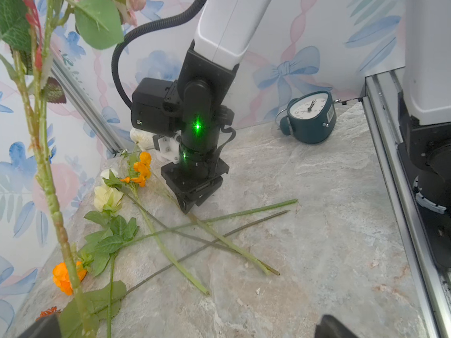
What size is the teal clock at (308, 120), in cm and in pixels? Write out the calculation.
Real span: about 9.3 cm
Edges: (301, 97), (316, 143)
Span in pixels = sqrt((316 - 301)^2 + (143 - 97)^2) = 48 px
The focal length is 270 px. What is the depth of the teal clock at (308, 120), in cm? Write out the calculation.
Depth = focal length * real span / span in pixels = 270 * 9.3 / 48 = 52.3 cm
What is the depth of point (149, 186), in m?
0.661
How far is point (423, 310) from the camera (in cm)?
29.2
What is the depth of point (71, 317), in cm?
43.2
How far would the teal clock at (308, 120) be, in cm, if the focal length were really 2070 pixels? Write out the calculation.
Depth = focal length * real span / span in pixels = 2070 * 9.3 / 48 = 401.1 cm
